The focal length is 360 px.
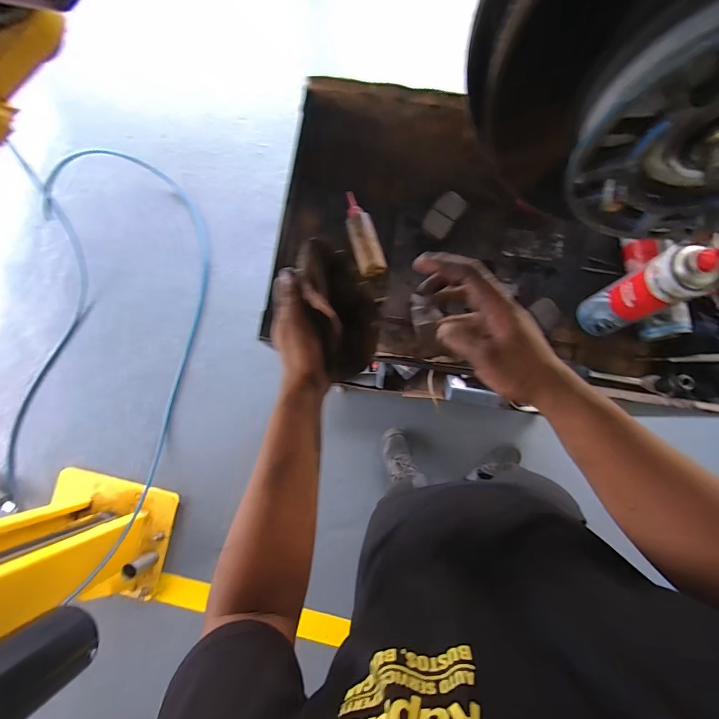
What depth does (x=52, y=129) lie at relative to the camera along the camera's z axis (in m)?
1.748

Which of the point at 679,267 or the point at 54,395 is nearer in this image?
the point at 679,267

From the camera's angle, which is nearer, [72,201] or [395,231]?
[395,231]

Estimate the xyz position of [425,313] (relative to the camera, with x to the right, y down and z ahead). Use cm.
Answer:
(11.4, -7.5, 61.9)

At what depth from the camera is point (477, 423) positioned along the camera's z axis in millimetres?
1163

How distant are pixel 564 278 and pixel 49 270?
178.6 cm

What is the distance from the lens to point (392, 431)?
4.261 feet

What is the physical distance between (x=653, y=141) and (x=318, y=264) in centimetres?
28.9

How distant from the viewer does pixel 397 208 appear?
673 mm

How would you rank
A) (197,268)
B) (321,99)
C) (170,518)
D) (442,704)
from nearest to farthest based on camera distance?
1. (442,704)
2. (321,99)
3. (170,518)
4. (197,268)

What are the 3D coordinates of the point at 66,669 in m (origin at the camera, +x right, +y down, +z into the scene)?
(-0.656, 0.698, 0.786)

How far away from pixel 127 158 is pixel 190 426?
105.2 cm

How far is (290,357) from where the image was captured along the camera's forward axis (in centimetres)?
38.2

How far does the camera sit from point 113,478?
1.348 m

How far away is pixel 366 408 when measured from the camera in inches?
51.54

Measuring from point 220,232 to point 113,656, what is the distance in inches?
73.54

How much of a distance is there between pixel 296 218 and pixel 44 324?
135.3cm

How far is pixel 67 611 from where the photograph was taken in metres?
0.851

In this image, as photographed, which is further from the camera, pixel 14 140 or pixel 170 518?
pixel 14 140

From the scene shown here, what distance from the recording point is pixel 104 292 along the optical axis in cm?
142.5

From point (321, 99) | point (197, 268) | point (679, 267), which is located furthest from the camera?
point (197, 268)

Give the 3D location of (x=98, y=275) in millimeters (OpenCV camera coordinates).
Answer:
(-970, -304, 1428)

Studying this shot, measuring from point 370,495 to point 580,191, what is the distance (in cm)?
118.3
